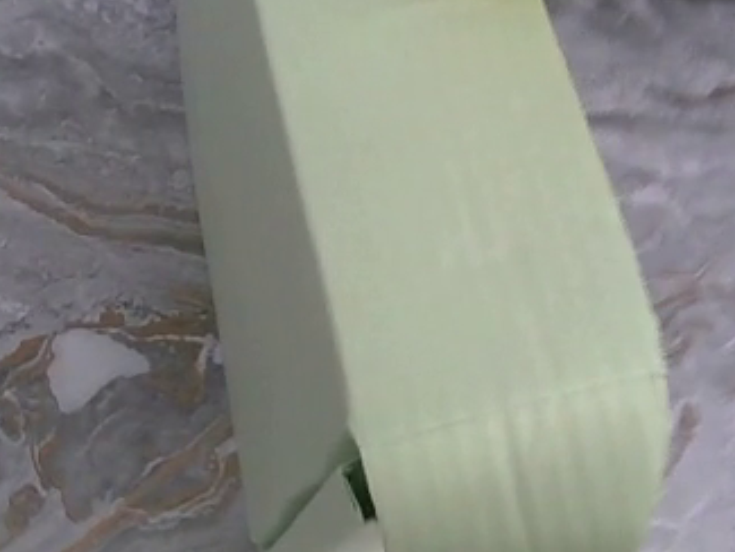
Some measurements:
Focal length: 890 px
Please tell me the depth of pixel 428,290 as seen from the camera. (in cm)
10.7
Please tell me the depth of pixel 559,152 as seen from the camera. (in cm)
11.5
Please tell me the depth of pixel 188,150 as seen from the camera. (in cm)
22.7
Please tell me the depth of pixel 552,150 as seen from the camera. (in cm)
11.5
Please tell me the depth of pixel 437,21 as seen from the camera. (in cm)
12.1
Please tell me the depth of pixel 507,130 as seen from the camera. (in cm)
11.6
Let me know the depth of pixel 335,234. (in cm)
11.0
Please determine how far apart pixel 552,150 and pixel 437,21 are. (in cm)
2.4
